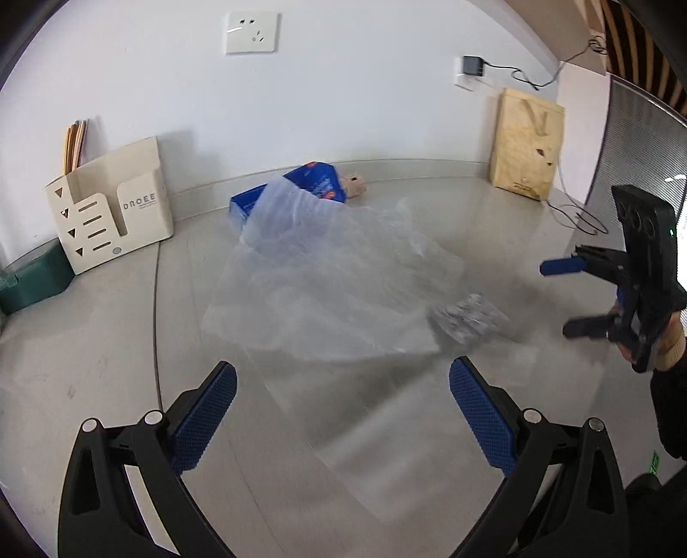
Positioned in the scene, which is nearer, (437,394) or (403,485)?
(403,485)

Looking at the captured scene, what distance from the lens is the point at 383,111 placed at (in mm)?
507

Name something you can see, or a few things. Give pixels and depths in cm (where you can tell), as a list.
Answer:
- cream paper organiser (112,210)
- blue box (318,183): 32.1 cm
- green box (30,283)
- large crumpled clear plastic bag (335,279)
- wooden box (526,146): 58.2 cm
- grey counter (107,352)

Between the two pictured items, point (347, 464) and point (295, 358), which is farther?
point (295, 358)

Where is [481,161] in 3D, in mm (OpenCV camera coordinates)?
(499, -446, 780)

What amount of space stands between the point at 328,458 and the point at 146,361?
0.19 m

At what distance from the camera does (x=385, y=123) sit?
53.0 centimetres

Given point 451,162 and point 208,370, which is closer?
point 208,370

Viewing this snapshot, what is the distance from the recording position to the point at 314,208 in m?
0.30

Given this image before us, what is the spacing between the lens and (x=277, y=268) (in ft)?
0.83

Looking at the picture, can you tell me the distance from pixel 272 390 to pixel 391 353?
10.4cm

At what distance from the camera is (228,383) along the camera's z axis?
97 millimetres

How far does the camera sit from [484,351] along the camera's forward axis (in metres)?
0.22

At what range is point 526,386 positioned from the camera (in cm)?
18.9

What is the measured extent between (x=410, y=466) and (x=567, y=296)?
0.35 m

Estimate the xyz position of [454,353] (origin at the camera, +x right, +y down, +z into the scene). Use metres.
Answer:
(0.102, 0.061, 0.221)

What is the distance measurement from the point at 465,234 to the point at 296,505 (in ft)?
1.45

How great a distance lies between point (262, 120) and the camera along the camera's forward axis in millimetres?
403
